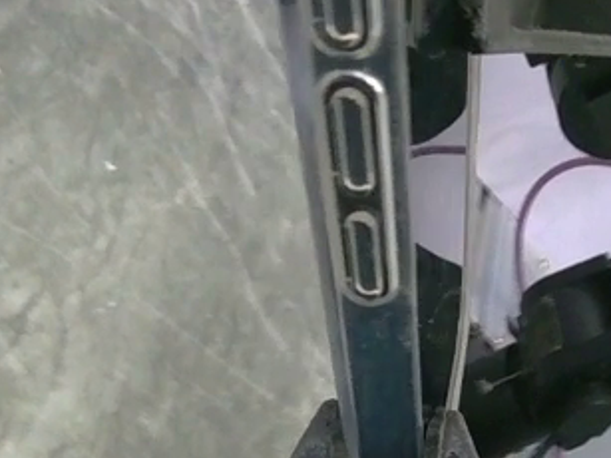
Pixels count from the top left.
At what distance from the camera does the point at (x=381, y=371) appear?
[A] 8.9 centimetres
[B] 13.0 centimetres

[A]

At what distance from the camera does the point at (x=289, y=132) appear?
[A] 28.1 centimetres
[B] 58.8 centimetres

[B]

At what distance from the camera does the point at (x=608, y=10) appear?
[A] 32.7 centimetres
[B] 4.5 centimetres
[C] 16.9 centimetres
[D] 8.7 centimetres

[C]

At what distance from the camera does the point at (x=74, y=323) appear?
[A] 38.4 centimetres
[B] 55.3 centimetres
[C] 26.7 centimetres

[A]

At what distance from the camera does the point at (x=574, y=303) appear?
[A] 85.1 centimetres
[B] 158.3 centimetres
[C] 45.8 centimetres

[C]

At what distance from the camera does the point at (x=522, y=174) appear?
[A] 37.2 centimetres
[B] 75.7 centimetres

[B]

